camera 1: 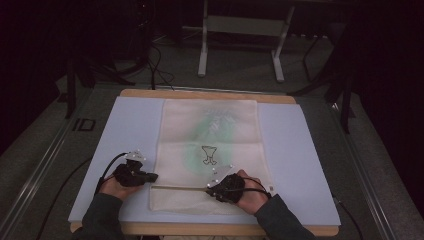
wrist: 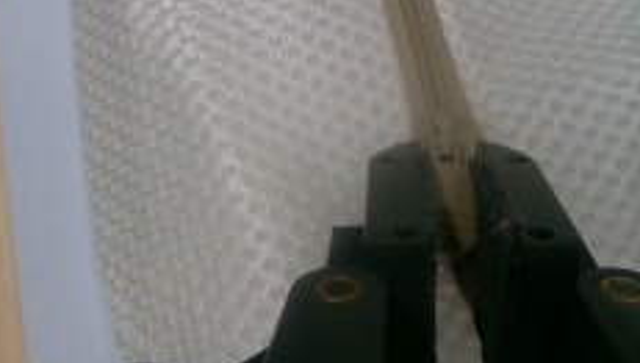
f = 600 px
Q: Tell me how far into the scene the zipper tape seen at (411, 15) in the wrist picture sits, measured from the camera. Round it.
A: Estimated at 5 inches.
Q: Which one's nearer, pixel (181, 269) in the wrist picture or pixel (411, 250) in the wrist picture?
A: Pixel (411, 250) in the wrist picture, I think.
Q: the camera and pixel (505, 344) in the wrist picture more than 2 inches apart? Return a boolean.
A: true
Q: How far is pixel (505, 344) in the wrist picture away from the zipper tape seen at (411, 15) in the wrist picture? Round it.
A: About 3 inches apart.
